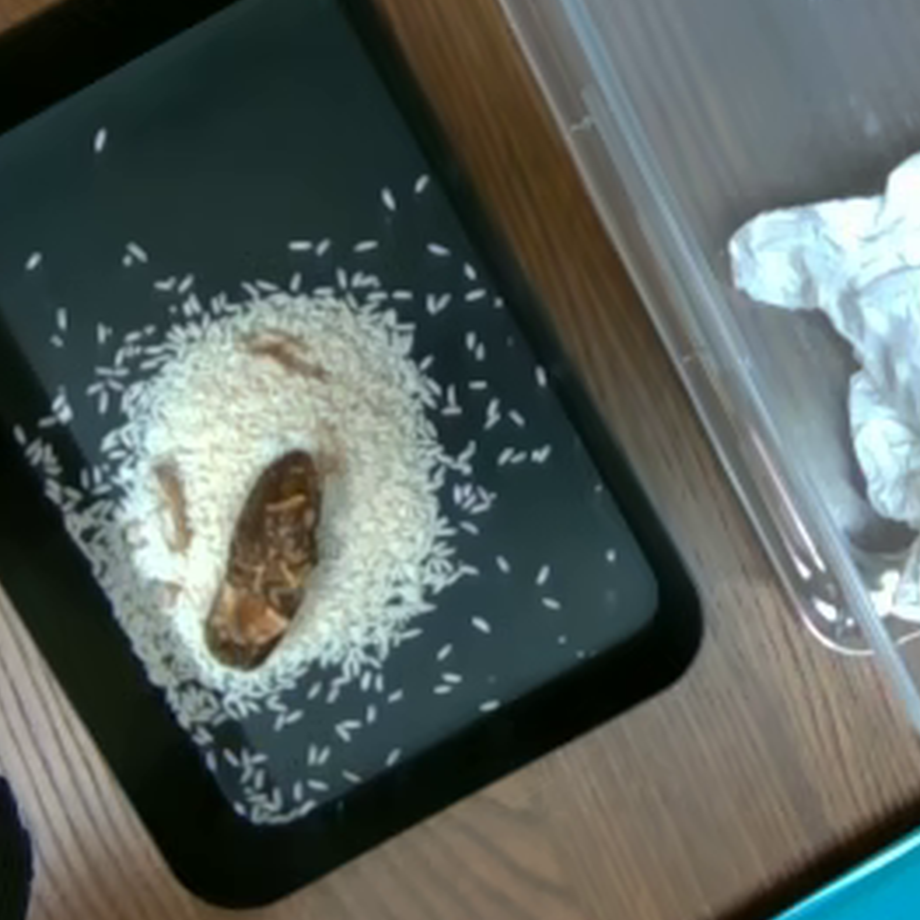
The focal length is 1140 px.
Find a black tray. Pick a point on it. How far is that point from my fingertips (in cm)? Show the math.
Where the fingertips would meet: pixel (562, 839), depth ≈ 9.5 cm
Black tray: pixel (215, 61), depth ≈ 36.8 cm
Forward = object depth − fingertip depth = 36.8 − 9.5 = 27.3 cm
Right of the fingertips ≈ -11.6 cm
Down from the fingertips ≈ -15.6 cm
Straight-line distance = √(forward² + right² + down²) = √(27.3² + (-11.6)² + (-15.6)²) = 33.5 cm
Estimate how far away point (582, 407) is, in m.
0.382
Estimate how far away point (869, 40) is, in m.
0.377
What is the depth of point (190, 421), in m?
0.373
